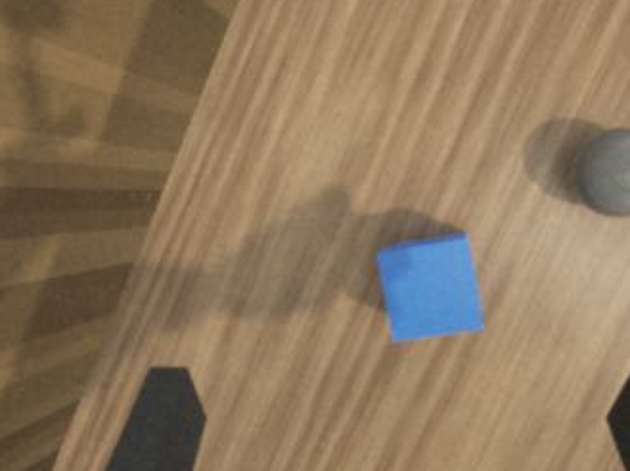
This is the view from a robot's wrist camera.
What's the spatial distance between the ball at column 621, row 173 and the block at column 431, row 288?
98 millimetres
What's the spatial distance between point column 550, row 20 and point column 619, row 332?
166 millimetres
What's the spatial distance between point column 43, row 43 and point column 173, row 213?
422 millimetres
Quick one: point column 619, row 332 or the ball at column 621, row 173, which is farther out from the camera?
point column 619, row 332
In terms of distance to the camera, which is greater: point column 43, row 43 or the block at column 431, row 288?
point column 43, row 43
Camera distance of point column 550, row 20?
250 millimetres
